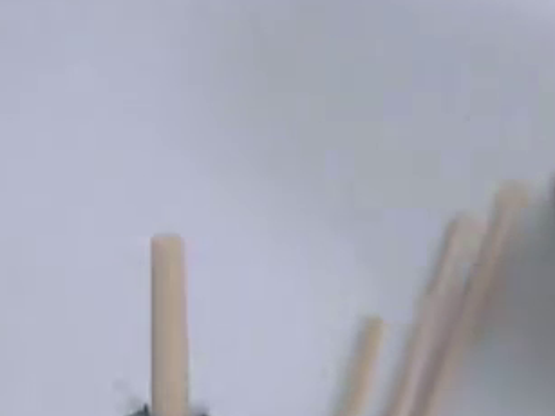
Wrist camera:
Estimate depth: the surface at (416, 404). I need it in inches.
11.0 inches
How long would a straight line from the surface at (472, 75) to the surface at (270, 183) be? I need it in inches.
3.0 inches
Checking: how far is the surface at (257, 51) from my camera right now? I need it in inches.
11.5 inches
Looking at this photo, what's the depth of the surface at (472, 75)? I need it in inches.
11.5 inches
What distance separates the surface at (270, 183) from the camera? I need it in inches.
11.2 inches
